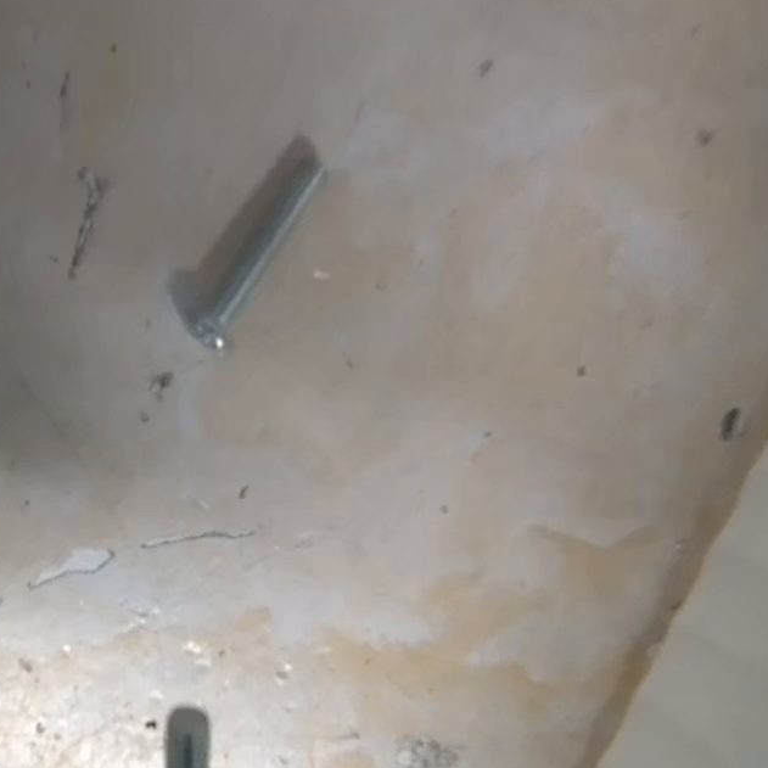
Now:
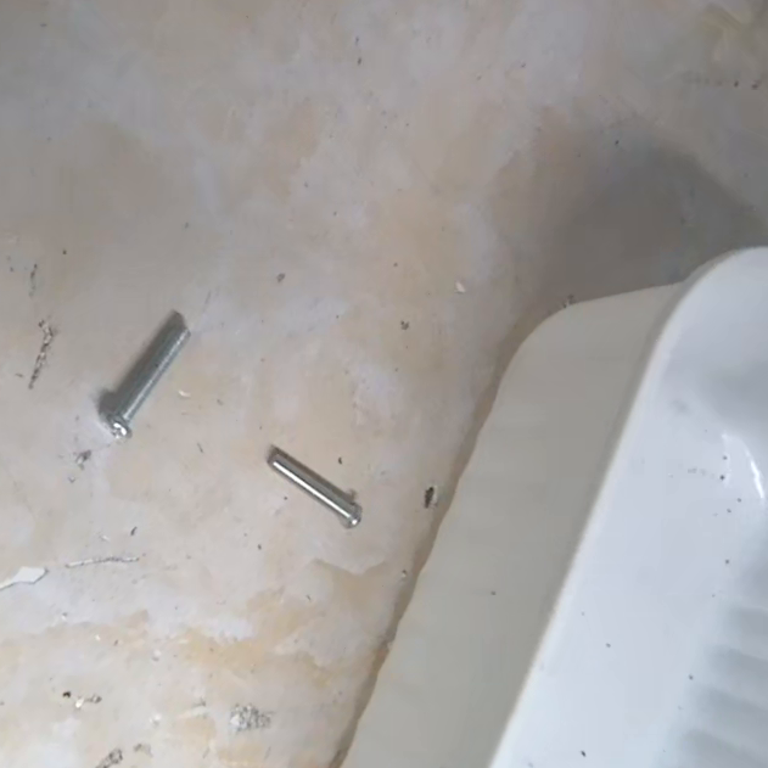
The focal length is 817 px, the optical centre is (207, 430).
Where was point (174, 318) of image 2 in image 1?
[301, 150]
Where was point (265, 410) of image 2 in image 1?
[457, 296]
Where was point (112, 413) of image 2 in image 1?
[202, 313]
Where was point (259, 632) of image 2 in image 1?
[442, 634]
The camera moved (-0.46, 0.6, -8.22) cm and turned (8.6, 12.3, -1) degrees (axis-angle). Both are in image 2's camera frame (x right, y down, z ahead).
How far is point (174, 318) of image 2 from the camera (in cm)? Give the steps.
Same point in image 1: (301, 150)
Lens distortion: small, but non-square pixels can throw off triangulation
Depth by eye ≈ 22.2 cm
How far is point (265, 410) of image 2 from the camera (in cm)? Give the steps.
Same point in image 1: (457, 296)
Lens distortion: small, but non-square pixels can throw off triangulation
Depth by eye ≈ 23.4 cm
